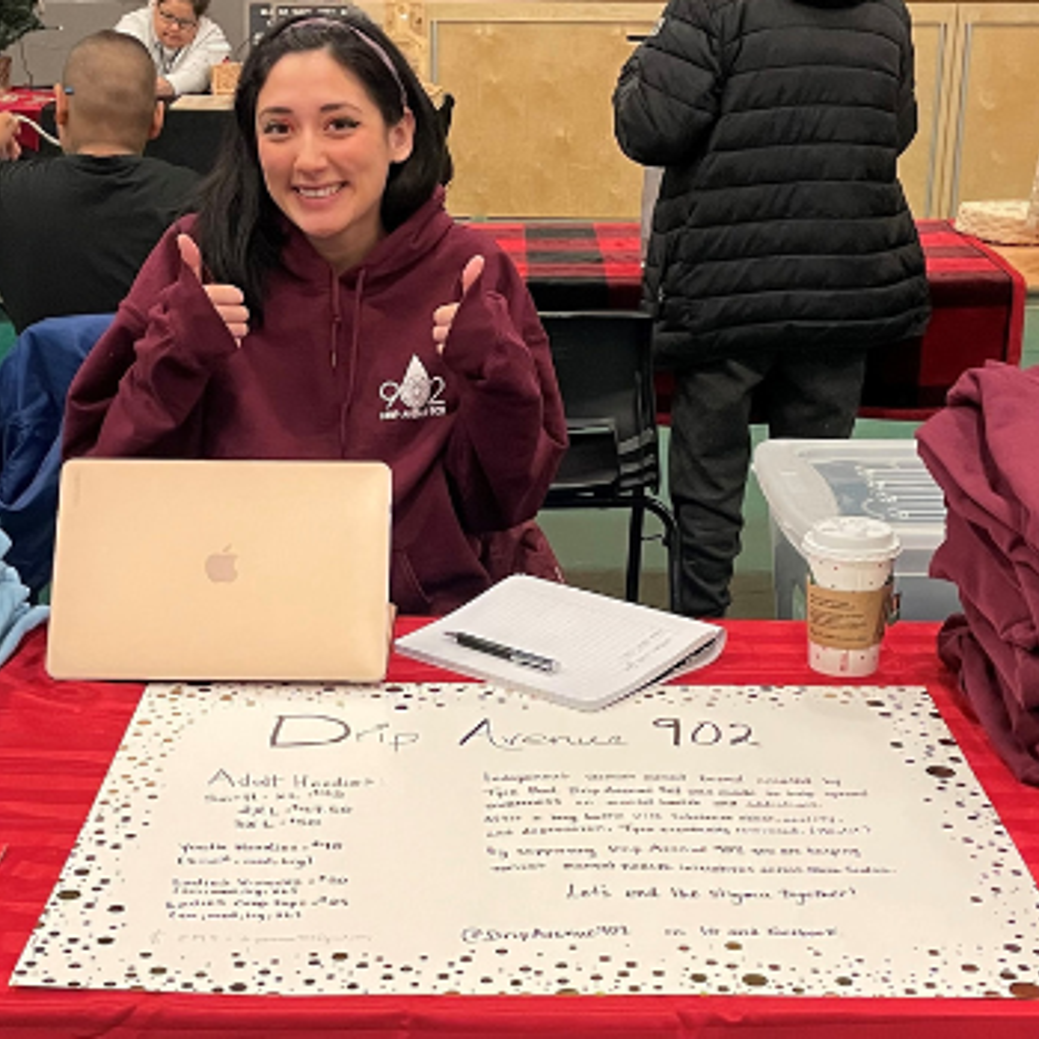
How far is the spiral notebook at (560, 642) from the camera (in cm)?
158.3
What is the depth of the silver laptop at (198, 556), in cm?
150.9
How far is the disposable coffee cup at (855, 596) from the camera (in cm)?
152.6
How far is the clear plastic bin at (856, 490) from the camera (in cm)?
238.1
